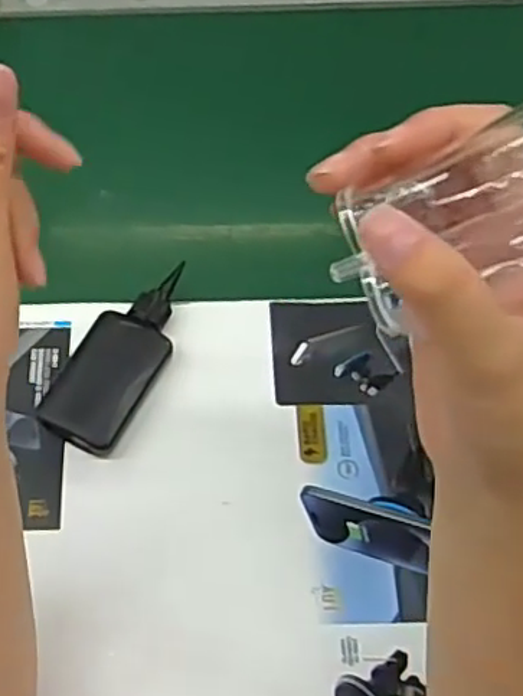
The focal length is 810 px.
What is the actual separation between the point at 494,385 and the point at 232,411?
12.04 inches

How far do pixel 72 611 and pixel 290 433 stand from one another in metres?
0.176

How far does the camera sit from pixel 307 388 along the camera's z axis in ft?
1.775

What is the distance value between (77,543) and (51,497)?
3.3 centimetres

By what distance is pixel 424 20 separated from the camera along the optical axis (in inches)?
26.15

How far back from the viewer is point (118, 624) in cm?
47.5

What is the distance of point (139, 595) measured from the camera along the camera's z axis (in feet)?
1.579

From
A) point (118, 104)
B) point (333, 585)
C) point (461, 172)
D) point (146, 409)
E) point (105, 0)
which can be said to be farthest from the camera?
point (118, 104)

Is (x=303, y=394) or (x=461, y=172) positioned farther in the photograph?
(x=303, y=394)

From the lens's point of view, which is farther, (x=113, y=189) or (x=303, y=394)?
(x=113, y=189)

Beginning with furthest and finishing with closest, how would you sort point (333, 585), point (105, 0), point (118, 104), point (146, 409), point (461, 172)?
point (118, 104) > point (105, 0) > point (146, 409) > point (333, 585) > point (461, 172)

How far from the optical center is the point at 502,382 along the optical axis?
0.236 m

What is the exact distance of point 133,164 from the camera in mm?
833

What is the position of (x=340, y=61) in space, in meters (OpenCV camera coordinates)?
(0.067, -0.248, 0.719)

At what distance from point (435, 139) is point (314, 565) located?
307 millimetres

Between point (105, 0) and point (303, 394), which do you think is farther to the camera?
point (105, 0)

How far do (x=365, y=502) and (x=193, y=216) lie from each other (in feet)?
1.414

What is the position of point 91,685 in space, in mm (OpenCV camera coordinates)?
(-100, 199, 461)

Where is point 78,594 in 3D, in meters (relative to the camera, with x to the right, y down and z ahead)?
(-0.111, 0.150, 0.479)

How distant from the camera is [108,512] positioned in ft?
1.629

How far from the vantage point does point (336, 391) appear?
0.541 meters

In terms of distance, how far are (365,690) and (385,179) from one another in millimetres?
318

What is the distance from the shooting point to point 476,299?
0.222 metres
